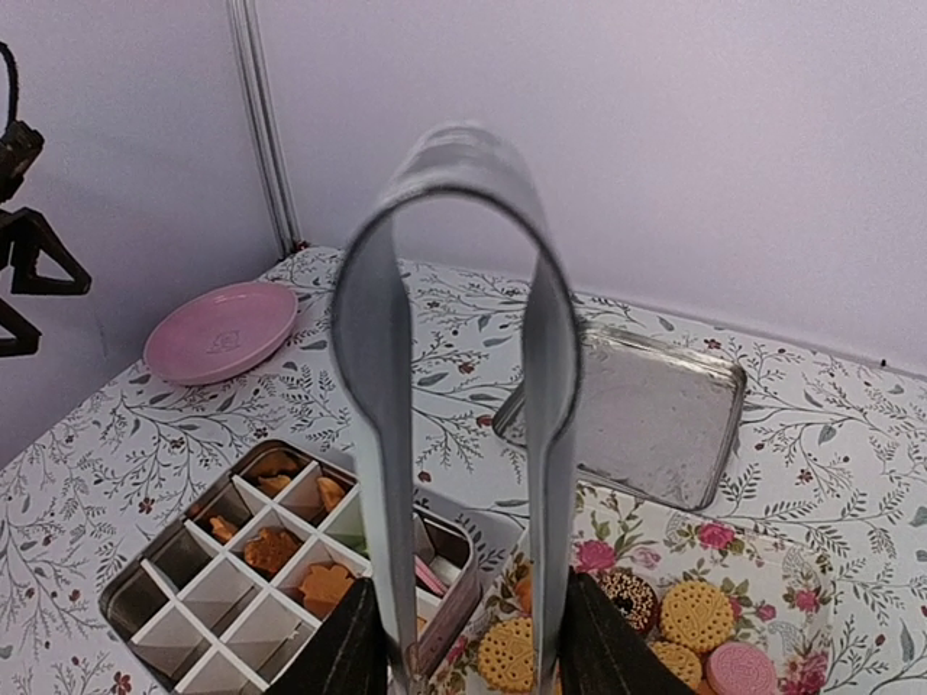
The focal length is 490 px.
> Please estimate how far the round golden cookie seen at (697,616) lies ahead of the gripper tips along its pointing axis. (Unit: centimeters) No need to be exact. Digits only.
8
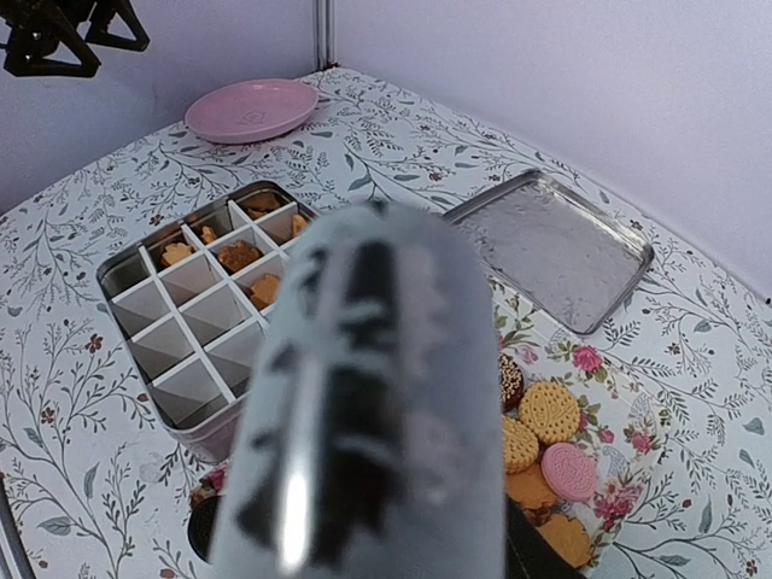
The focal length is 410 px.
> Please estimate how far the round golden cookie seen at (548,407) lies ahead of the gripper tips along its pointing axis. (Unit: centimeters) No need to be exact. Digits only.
14
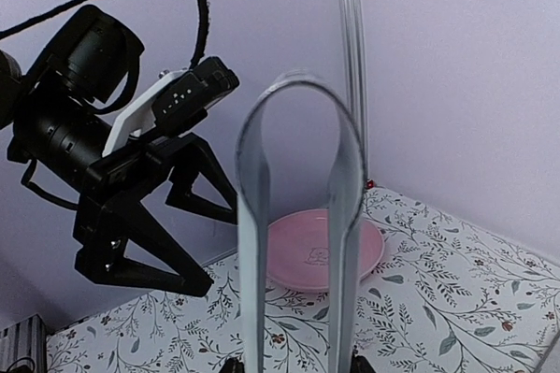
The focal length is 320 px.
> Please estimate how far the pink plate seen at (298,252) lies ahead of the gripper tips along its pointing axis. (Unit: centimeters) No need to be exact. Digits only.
36
